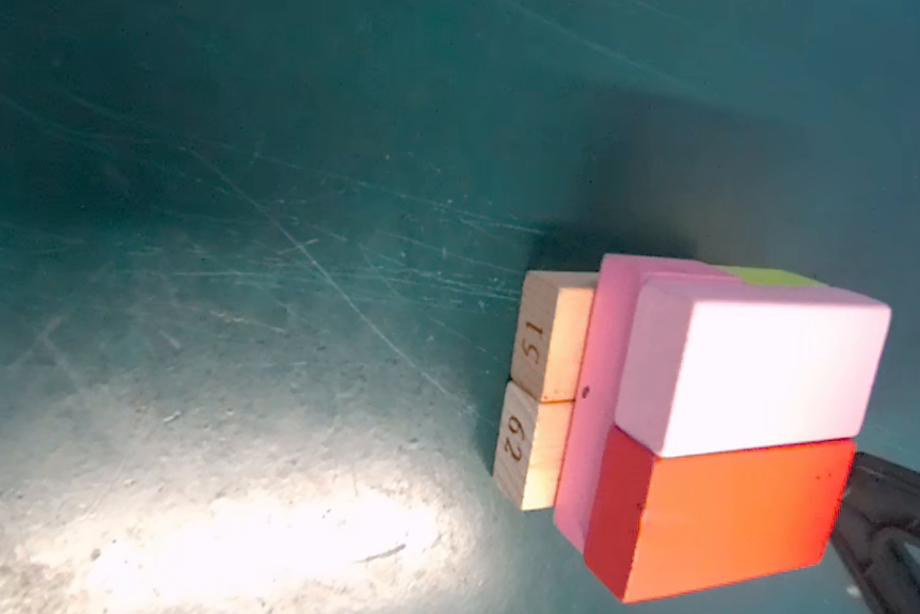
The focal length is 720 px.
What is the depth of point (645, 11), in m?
0.164
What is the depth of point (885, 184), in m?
0.218
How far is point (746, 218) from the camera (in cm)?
19.4
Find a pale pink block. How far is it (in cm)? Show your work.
Pixel: (751, 365)
Edges: (748, 447), (756, 286)
Size in pixels = sqrt((756 - 748)^2 + (447 - 286)^2) = 161 px
Real size ≈ 3.1 cm
Depth = focal length * real size / size in pixels = 720 * 3.1 / 161 = 13.9 cm
